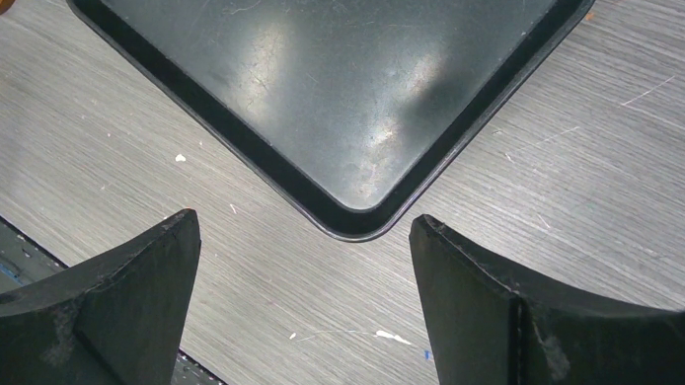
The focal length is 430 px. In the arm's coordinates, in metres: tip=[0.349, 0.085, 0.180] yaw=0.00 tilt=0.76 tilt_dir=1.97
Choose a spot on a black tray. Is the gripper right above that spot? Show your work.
Black tray: pixel (342, 43)
Where the gripper would land: (390, 152)
Offset right in the picture ≈ -0.035 m
Offset up in the picture ≈ 0.076 m
Picture right, in the arm's axes = (cos(yaw), sin(yaw)) = (cos(0.00), sin(0.00)) = (1.000, 0.000)
Picture up, in the arm's axes = (-sin(yaw), cos(yaw)) = (0.000, 1.000)
Move = offset right · picture right + offset up · picture up = -0.035 · (1.000, 0.000) + 0.076 · (0.000, 1.000) = (-0.035, 0.076) m
New position = tip + move = (0.349, 0.085) + (-0.035, 0.076) = (0.314, 0.161) m
Length of the move = √((-0.035)² + 0.076²) = 0.084 m
Lined up (within 0.02 m)? 0.084 ≥ 0.02, so no
